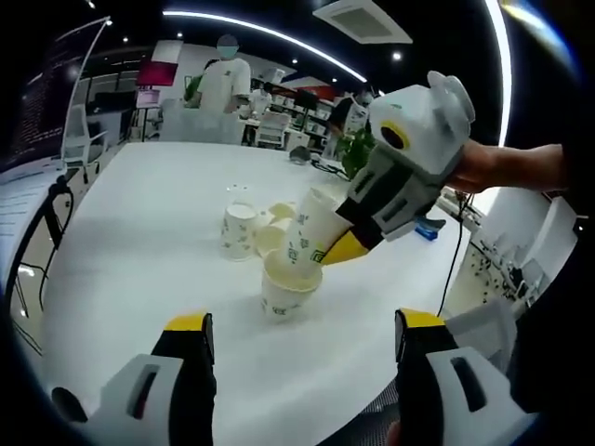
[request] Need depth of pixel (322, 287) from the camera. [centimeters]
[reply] 34.6
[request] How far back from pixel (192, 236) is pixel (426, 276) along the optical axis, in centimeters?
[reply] 13.6
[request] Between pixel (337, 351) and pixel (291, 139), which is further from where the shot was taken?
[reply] pixel (291, 139)
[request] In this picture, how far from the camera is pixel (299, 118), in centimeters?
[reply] 365.1
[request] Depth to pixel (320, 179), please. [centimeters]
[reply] 92.5
